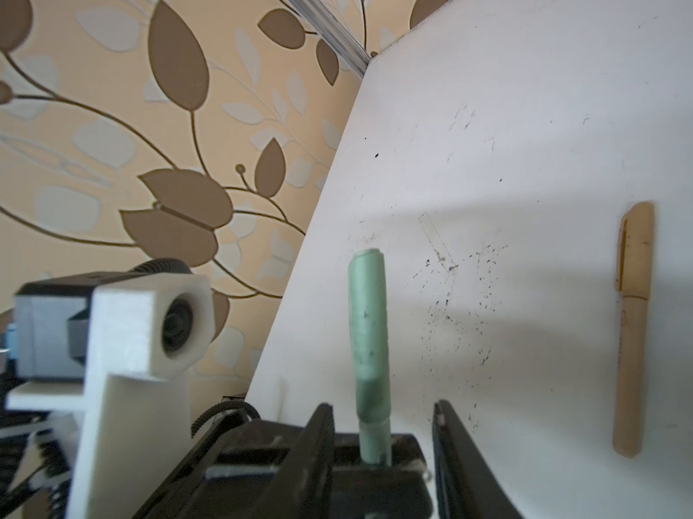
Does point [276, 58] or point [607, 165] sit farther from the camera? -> point [276, 58]
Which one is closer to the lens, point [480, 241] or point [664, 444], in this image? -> point [664, 444]
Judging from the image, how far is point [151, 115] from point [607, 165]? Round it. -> around 23in
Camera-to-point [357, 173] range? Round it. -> around 19in
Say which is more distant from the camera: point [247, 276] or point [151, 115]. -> point [247, 276]
